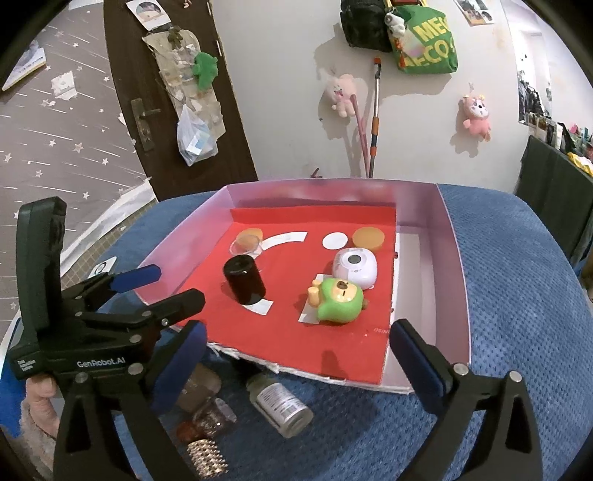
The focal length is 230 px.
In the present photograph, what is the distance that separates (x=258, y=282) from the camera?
9.14 inches

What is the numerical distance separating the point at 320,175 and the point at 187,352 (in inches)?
57.51

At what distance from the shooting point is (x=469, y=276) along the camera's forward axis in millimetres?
199

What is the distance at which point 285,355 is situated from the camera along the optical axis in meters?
0.185

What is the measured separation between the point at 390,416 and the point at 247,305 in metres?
0.178

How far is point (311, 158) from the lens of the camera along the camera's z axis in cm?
134.5

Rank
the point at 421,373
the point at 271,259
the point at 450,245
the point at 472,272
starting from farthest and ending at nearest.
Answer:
the point at 271,259 > the point at 472,272 > the point at 450,245 > the point at 421,373

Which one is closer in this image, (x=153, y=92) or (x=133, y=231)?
(x=133, y=231)

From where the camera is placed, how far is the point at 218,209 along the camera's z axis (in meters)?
0.338

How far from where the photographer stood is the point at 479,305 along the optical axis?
0.560 ft

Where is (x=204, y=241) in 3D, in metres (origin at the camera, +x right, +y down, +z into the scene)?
(-0.137, -0.023, 0.316)

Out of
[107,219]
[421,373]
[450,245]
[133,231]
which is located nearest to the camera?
[421,373]

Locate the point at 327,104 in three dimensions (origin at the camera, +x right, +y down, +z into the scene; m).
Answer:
(0.172, -0.863, 1.063)

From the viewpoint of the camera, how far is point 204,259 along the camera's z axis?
0.317m

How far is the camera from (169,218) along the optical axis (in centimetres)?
48.1

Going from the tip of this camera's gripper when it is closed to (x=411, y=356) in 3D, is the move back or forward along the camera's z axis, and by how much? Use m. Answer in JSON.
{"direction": "back", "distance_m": 0.047}

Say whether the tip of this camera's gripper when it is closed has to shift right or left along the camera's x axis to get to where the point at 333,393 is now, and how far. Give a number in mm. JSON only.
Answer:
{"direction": "right", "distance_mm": 27}

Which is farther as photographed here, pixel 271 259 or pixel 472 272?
pixel 271 259

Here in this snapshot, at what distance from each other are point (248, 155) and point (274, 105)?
1.320 feet

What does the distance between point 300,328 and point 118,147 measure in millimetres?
880

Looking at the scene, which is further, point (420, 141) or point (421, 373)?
point (420, 141)

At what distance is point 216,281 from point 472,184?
4.802 feet

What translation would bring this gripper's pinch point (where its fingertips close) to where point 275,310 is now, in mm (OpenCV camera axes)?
(-23, 18, 97)

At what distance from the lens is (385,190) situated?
0.856 feet

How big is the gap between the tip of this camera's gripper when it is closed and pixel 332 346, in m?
0.071

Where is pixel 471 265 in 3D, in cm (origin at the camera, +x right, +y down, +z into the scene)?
(20.5, 0.9, 21.0)

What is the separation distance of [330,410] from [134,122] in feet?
3.529
